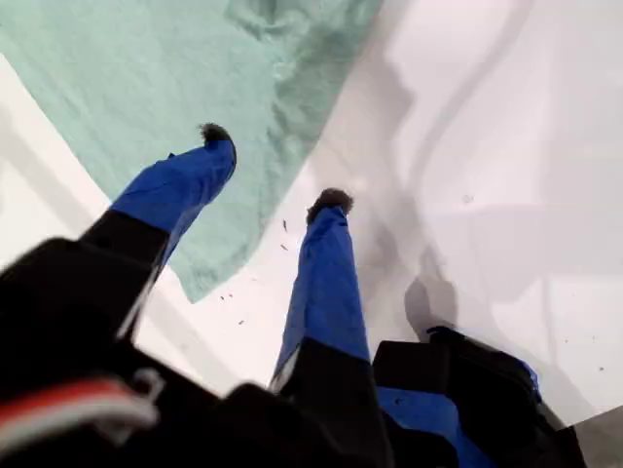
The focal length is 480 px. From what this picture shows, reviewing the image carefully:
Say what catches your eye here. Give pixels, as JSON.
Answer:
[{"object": "tshirt", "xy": [147, 98]}]

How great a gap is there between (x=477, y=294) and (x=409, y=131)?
11.0 centimetres

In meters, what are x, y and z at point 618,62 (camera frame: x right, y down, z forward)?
(0.141, -0.078, 0.218)

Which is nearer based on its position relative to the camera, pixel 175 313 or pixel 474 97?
pixel 474 97

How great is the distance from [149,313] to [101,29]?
20.7 cm

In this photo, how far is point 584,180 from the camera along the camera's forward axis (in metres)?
0.248

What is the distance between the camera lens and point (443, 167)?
27.3 centimetres

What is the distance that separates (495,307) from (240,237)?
17.0 centimetres

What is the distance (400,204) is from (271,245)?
0.305 ft

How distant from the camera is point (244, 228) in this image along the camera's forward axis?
32.3cm

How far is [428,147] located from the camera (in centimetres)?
27.2

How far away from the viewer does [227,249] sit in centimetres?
33.4

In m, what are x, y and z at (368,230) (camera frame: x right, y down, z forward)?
(0.039, -0.002, 0.305)

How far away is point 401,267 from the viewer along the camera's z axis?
306 mm

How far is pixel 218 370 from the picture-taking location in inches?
15.02

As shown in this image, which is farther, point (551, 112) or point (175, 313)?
point (175, 313)

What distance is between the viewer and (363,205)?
299 millimetres
